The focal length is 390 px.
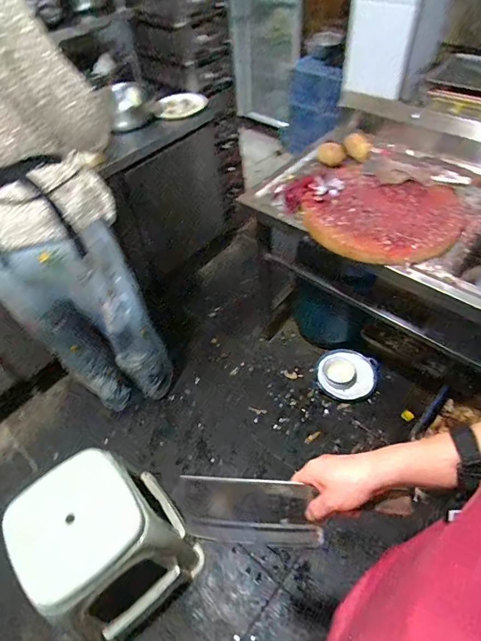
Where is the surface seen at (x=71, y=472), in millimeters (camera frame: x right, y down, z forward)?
(-429, 387, 1000)

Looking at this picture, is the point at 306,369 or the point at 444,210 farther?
the point at 306,369

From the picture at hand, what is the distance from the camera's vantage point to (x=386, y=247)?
95.4 centimetres

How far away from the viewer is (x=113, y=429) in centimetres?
159.2

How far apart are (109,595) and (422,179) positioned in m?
1.438

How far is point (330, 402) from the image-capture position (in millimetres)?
1579

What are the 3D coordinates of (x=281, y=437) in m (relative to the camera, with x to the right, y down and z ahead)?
(0.159, 0.452, 1.518)

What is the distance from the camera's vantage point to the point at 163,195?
172.8 centimetres

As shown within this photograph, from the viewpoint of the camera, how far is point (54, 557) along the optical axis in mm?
898

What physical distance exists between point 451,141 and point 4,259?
1257mm

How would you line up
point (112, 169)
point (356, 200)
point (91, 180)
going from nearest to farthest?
point (91, 180), point (356, 200), point (112, 169)

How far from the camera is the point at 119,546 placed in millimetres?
934

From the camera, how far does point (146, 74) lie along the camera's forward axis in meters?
1.593

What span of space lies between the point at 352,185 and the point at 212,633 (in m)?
1.365

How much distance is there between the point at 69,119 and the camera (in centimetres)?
89.4

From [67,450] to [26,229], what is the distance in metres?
1.051

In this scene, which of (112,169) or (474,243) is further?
(112,169)

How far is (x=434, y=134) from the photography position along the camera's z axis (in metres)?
1.172

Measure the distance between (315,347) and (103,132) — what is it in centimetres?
119.4

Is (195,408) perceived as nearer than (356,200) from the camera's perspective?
No

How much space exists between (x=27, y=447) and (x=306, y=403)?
112.9cm

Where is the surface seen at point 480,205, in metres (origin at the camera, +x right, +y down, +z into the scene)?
(0.656, -0.316, 1.077)

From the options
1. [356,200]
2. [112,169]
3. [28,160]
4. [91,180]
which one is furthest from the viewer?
[112,169]
